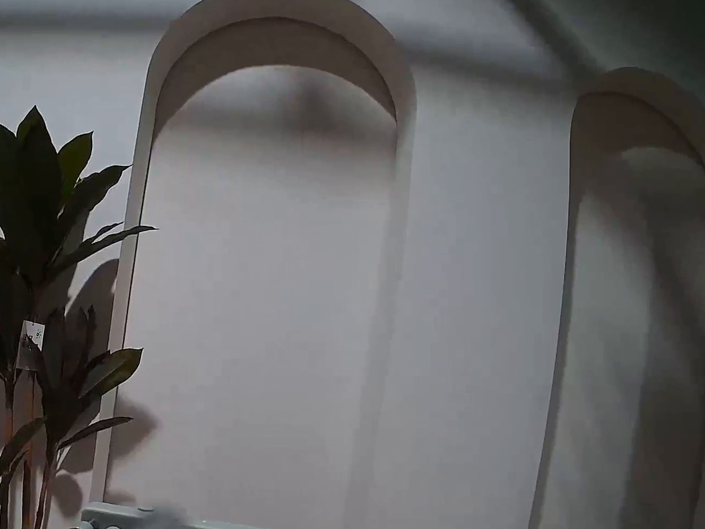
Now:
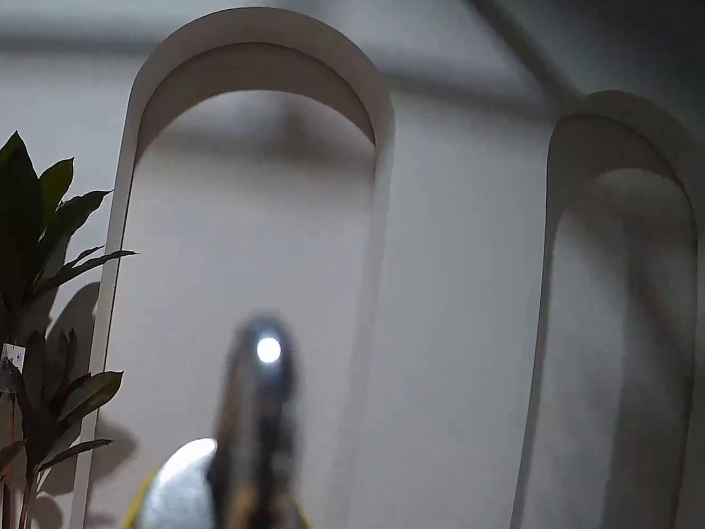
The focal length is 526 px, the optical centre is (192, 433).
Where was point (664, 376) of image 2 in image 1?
[686, 356]
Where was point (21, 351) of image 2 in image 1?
[40, 328]
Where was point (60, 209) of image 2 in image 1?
[78, 185]
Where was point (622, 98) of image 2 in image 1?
[643, 76]
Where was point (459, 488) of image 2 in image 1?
[481, 467]
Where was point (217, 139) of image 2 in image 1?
[237, 114]
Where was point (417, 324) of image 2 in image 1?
[440, 301]
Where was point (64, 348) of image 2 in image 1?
[84, 326]
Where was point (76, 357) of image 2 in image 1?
[95, 335]
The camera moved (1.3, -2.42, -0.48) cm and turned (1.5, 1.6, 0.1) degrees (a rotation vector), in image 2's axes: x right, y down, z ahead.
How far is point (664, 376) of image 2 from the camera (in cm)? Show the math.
In image 1: (686, 356)
Lens distortion: too large to triangulate
Depth ≈ 162.8 cm
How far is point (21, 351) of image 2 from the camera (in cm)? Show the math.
In image 1: (40, 328)
Lens distortion: small
Without the rotation = (40, 328) rotated by (-1.5, -1.6, -0.1) degrees = (25, 342)
Shift in y = 342 − 351 = -9 px, too small to triangulate
Depth ≈ 137.8 cm
